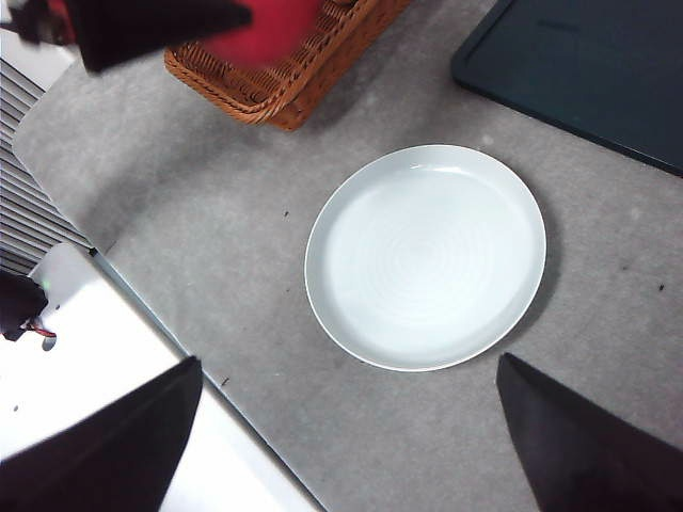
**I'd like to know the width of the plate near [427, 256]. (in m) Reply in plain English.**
About 0.184 m.

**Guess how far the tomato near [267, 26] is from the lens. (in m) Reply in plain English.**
Approximately 0.264 m.

